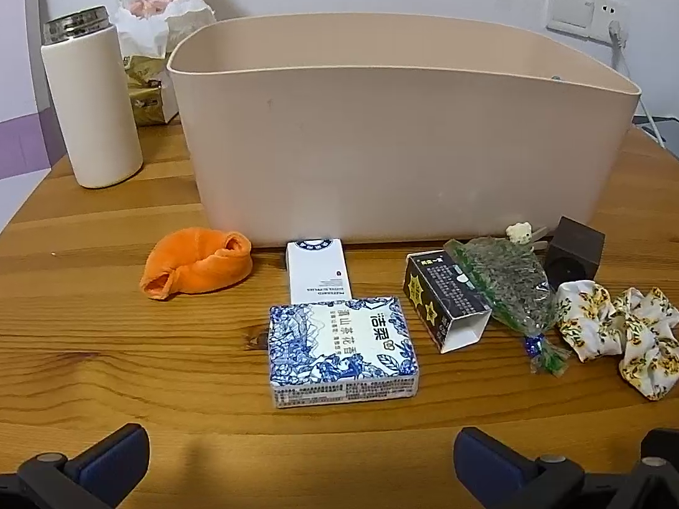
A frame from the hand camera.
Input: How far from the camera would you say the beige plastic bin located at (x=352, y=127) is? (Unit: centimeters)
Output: 21.6 cm
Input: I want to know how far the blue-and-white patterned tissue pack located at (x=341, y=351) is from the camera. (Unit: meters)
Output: 0.200 m
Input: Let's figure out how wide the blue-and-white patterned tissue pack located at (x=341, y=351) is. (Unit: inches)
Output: 2.5 in
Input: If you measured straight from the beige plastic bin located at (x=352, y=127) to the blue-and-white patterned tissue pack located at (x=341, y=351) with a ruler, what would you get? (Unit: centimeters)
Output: 11.1 cm
